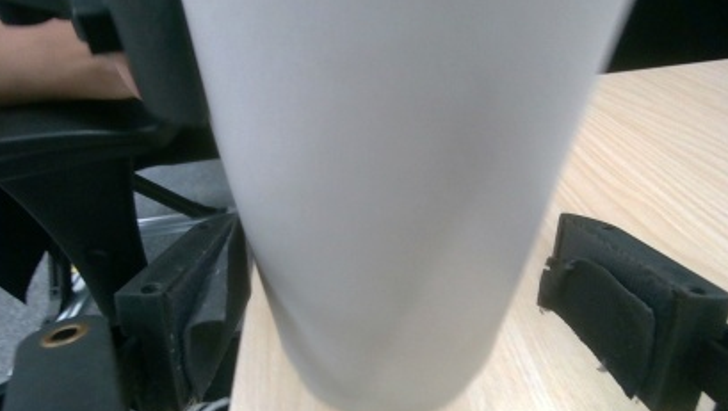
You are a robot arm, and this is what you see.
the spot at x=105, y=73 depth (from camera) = 0.260 m.
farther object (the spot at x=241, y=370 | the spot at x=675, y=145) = The spot at x=675, y=145.
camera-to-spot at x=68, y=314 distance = 0.918 m.
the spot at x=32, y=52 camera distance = 0.265 m.
